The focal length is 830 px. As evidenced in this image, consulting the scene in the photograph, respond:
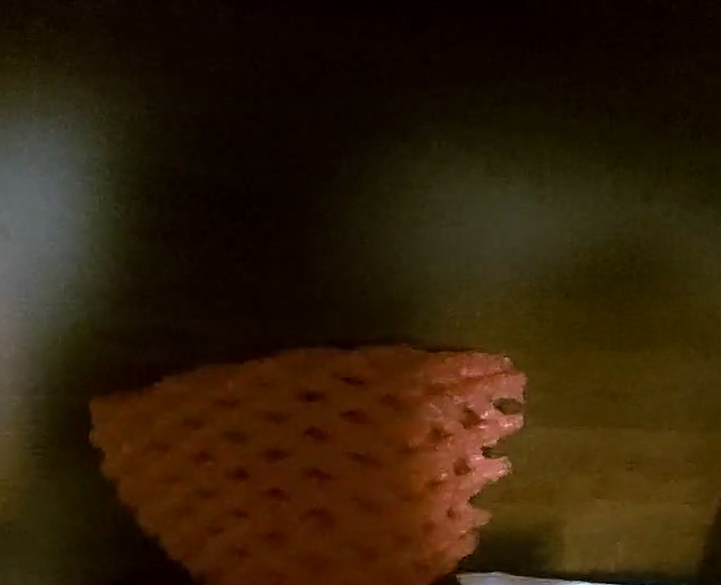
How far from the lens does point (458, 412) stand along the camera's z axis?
13.5 cm

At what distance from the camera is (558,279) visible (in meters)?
0.177

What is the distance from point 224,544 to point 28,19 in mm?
108

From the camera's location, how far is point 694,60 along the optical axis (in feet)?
0.584

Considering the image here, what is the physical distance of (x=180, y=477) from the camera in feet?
0.432

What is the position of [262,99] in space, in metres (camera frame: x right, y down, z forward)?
(-0.019, -0.038, 0.162)

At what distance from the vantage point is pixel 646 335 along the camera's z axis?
0.183 m

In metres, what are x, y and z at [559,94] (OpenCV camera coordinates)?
(0.042, -0.043, 0.173)

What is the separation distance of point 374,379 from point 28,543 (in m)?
0.089

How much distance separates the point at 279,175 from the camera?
165mm

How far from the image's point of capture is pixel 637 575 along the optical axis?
0.626ft

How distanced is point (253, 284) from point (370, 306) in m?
0.024

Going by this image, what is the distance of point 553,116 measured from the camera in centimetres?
17.3

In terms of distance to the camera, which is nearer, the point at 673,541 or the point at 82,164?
the point at 82,164

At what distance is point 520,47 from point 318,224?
57 mm

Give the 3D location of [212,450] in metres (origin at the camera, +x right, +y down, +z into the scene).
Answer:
(-0.023, 0.025, 0.130)

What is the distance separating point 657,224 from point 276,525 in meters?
0.110

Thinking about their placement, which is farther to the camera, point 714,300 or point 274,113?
point 714,300

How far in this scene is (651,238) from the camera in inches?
7.10

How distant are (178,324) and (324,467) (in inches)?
2.03

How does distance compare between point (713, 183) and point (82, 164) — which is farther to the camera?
point (713, 183)
